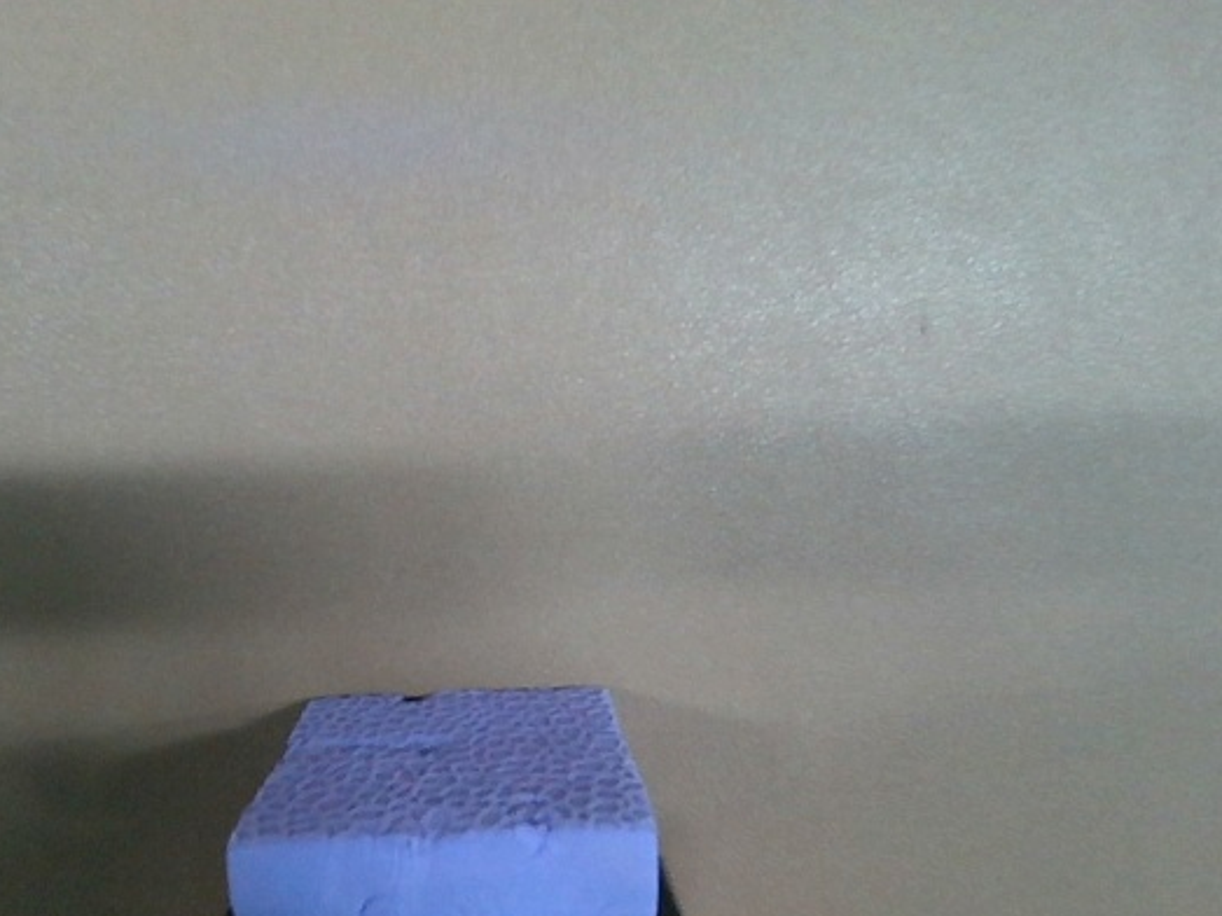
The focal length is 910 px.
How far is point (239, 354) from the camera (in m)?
0.164
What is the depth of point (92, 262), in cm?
16.0
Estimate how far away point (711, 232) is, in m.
0.163
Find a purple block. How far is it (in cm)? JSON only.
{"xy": [440, 863], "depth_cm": 12.1}
